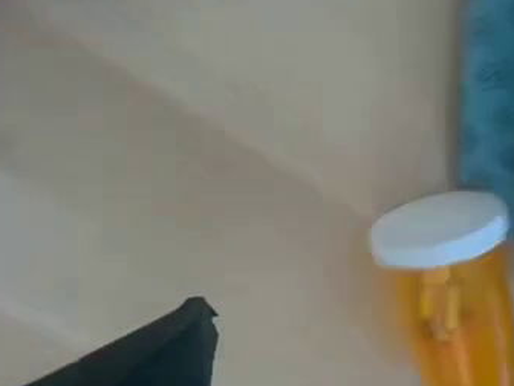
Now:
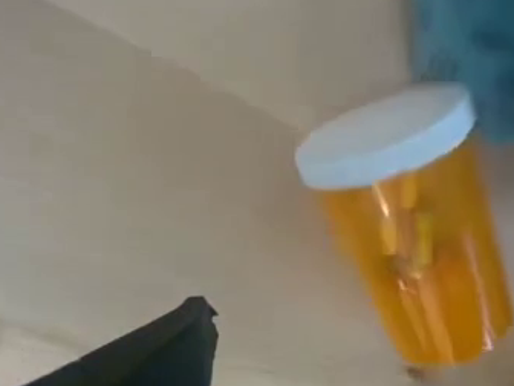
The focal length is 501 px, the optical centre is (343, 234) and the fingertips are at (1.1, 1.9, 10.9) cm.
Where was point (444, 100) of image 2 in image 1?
[485, 210]
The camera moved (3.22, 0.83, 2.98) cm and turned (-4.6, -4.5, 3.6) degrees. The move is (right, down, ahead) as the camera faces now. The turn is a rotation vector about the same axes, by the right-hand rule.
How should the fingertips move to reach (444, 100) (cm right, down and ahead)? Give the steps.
Match in image 1: (485, 210)
Lens distortion: small
Without the rotation = (485, 210) rotated by (4.6, 4.5, -3.6) degrees = (527, 158)
Disparity in x = 527 − 444 = 83 px
Pixels from centre = 527 − 343 = 184 px
Depth = (focal length × move right − pixels from centre × move ahead) / disparity = (501 × 3.22 − 184 × 2.98) / 83 = (1613.22 − 548.32) / 83 = 1064.9 / 83 = 12.8 cm
Right of the camera = (x − centre x) × depth / focal length = (444 − 343) × 12.8 / 501 = 2.6 cm
Down from the camera = (y − centre y) × depth / focal length = (100 − 234) × 12.8 / 501 = -3.4 cm
Offset = (right, down, depth) − fingertips = (2.6, -3.4, 12.8) − (1.1, 1.9, 10.9) = (1.5, -5.3, 1.9) cm
Between the fingers? no
